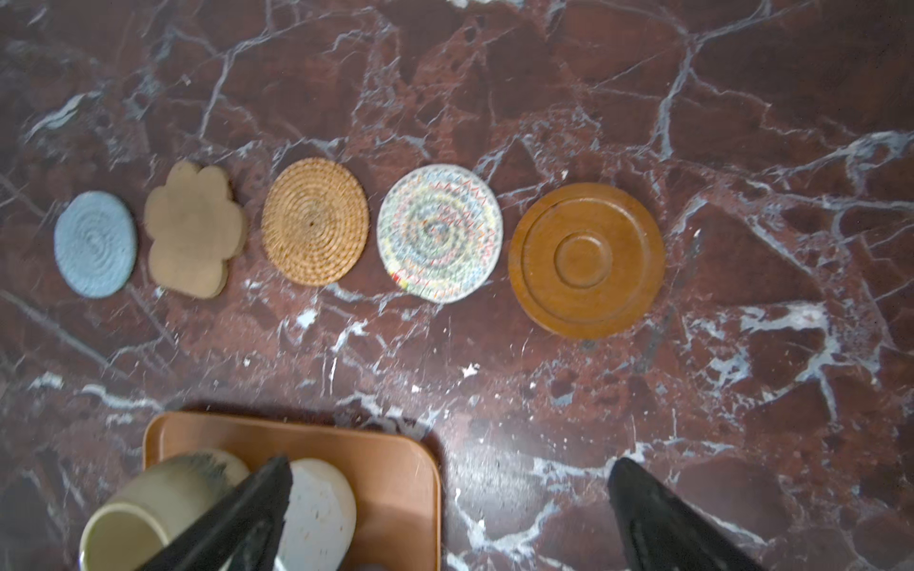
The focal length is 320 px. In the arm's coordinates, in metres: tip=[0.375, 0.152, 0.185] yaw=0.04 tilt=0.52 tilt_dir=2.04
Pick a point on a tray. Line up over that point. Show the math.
Tray: pixel (391, 474)
Going straight down, the gripper lands at: (490, 352)
Gap right in the picture ≈ -0.086 m
Gap up in the picture ≈ -0.103 m
Picture right, in the arm's axes = (cos(yaw), sin(yaw)) = (cos(0.04), sin(0.04)) = (0.999, 0.040)
Picture up, in the arm's axes = (-sin(yaw), cos(yaw)) = (-0.040, 0.999)
Move = gap right × picture right + gap up × picture up = -0.086 × (0.999, 0.040) + (-0.103) × (-0.040, 0.999) = (-0.082, -0.106) m
New position = tip + move = (0.375, 0.152) + (-0.082, -0.106) = (0.293, 0.046) m
Length of the move = √((-0.082)² + (-0.106)²) = 0.134 m
Lined up already (within 0.02 m)? 0.134 ≥ 0.02, so no
